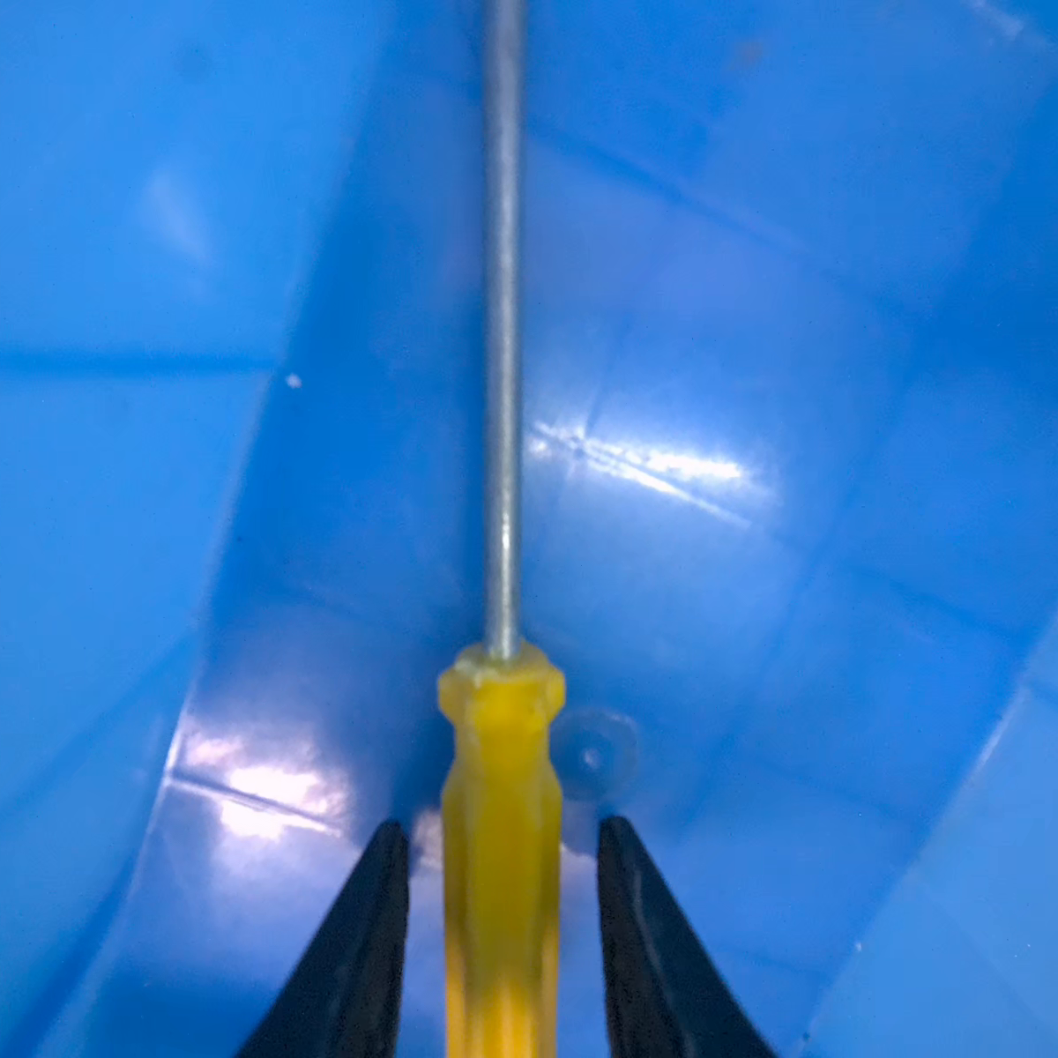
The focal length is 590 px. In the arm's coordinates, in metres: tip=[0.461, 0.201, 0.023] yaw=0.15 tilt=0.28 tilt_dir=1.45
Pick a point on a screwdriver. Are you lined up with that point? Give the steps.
Screwdriver: at (502, 824)
Spot straight below the gripper: (496, 865)
Gap right in the picture ≈ -0.002 m
Gap up in the picture ≈ 0.016 m
Picture right, in the arm's axes = (cos(yaw), sin(yaw)) = (cos(0.15), sin(0.15)) = (0.989, 0.149)
Picture up, in the arm's axes = (-sin(yaw), cos(yaw)) = (-0.149, 0.989)
Move = gap right * picture right + gap up * picture up = -0.002 * (0.989, 0.149) + 0.016 * (-0.149, 0.989) = (-0.004, 0.016) m
New position = tip + move = (0.461, 0.201) + (-0.004, 0.016) = (0.457, 0.217) m
Length of the move = sqrt((-0.004)^2 + 0.016^2) = 0.016 m
Lined up (within 0.02 m)? 0.016 < 0.02, so yes
